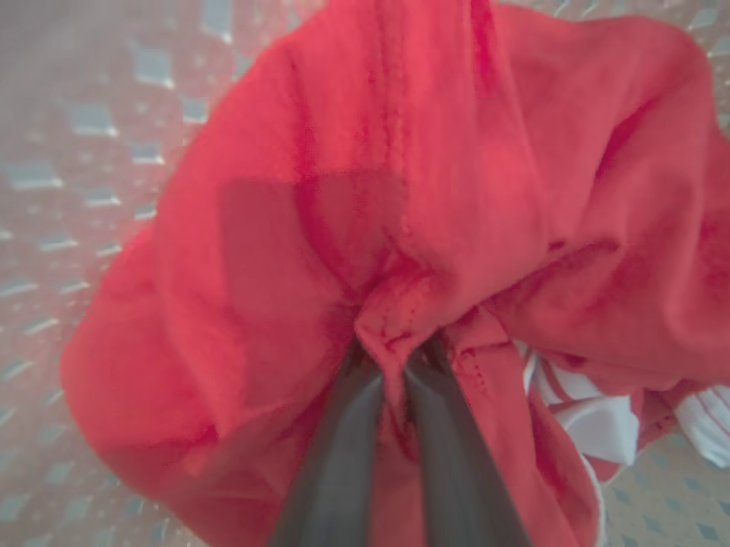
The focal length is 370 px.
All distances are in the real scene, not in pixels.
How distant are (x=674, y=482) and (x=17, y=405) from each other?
0.235 m

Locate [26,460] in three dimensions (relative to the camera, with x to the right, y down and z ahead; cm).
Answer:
(-10.9, 6.0, 12.1)

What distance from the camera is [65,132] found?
0.298 feet

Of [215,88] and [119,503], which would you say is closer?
[215,88]

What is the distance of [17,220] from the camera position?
0.314ft

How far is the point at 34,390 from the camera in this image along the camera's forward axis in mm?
127

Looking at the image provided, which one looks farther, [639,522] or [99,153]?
[639,522]

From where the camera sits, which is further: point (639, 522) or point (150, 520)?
point (150, 520)

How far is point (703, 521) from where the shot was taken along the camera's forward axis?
0.363 ft

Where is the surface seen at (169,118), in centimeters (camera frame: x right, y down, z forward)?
(-5.5, -4.4, 11.0)

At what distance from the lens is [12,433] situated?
4.65 inches

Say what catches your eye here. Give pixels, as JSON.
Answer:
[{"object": "red garment", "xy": [486, 191]}]

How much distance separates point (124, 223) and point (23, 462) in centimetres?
8.3

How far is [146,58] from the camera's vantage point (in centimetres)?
9.3

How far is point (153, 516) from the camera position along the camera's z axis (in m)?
0.148

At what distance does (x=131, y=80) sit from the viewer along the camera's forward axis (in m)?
0.094

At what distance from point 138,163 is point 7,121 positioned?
3.8cm

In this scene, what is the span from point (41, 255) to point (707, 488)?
0.765 ft
